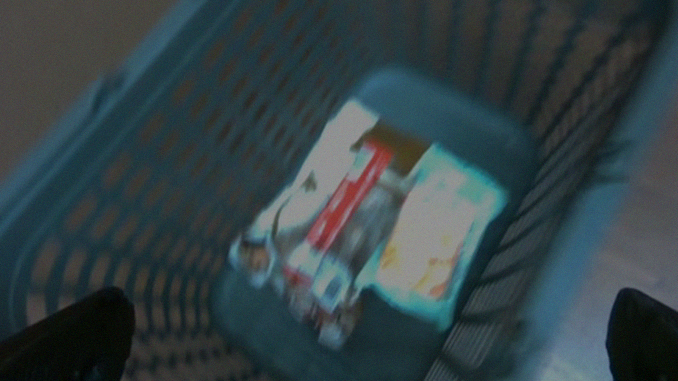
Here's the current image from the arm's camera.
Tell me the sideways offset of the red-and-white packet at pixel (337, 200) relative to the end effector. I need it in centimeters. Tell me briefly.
My estimate is 2.8 centimetres to the left.
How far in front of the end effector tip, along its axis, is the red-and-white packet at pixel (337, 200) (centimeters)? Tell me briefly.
31.8 centimetres.
